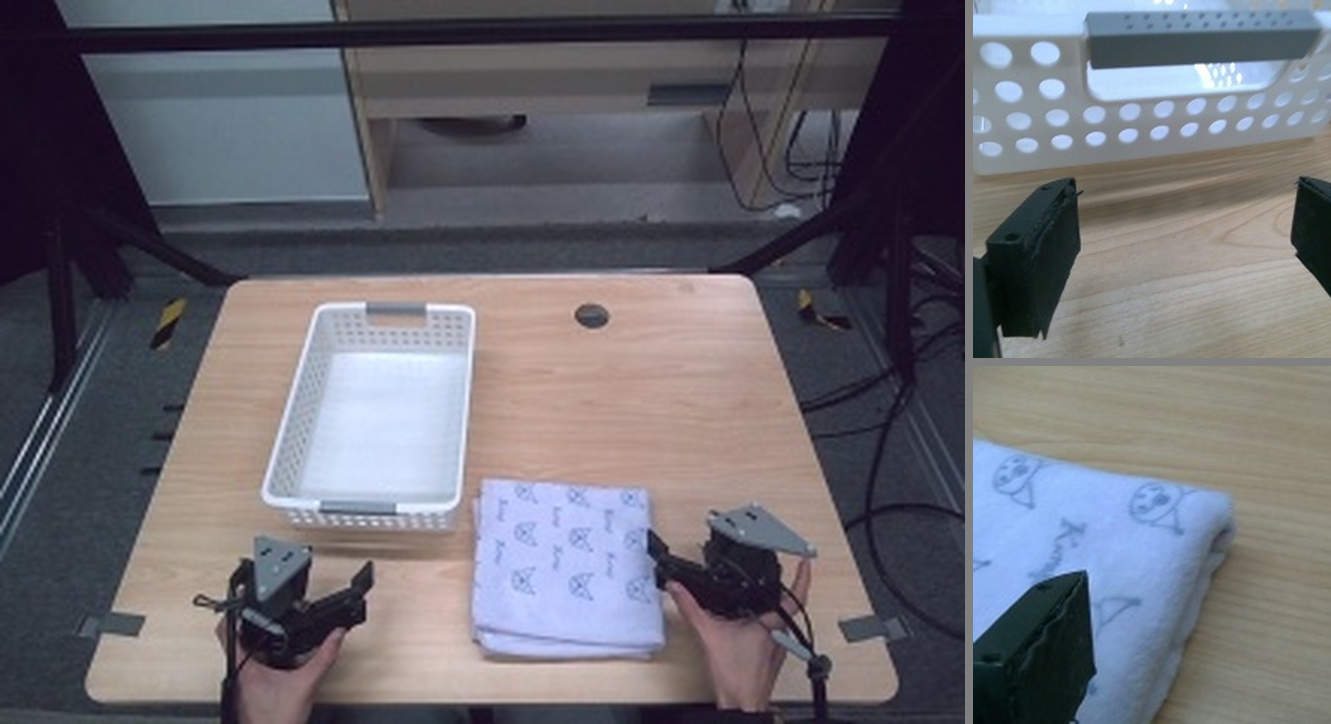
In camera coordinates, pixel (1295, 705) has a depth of 13.0 centimeters.
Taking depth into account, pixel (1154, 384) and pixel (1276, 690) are 18.4 centimeters apart.
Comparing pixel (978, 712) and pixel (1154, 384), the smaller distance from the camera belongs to pixel (978, 712).
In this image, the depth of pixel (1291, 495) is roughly 18.8 centimeters.
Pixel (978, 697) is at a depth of 6.5 centimeters.
